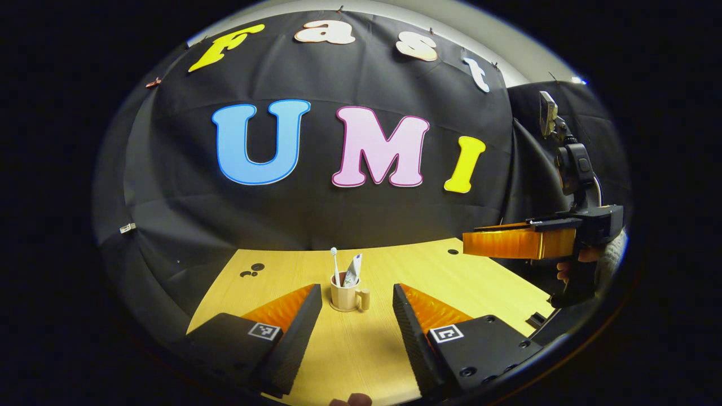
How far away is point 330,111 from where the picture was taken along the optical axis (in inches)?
19.65

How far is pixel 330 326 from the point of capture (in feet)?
1.147

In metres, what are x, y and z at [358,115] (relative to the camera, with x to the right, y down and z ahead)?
(-0.009, -0.345, 0.526)

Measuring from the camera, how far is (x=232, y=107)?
15.31 inches

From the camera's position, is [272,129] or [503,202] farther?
[503,202]

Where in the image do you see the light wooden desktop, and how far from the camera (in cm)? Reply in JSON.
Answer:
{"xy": [496, 282], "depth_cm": 44.9}

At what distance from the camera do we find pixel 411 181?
2.197ft

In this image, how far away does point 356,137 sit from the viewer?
556 millimetres

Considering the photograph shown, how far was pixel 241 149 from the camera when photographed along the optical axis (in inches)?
17.95

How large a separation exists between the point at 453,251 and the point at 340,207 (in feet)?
1.843

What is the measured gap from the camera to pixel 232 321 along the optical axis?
2.50 inches

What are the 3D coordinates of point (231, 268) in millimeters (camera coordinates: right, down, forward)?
(-483, 257, 512)

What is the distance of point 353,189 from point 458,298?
550mm

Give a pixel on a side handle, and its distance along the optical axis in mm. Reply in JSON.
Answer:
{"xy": [365, 301], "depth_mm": 386}

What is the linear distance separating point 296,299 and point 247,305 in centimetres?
43.5

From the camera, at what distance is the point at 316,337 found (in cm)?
30.6

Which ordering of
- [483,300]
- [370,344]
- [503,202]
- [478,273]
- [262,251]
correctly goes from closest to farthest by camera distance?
1. [370,344]
2. [483,300]
3. [478,273]
4. [262,251]
5. [503,202]

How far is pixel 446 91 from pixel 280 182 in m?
0.770
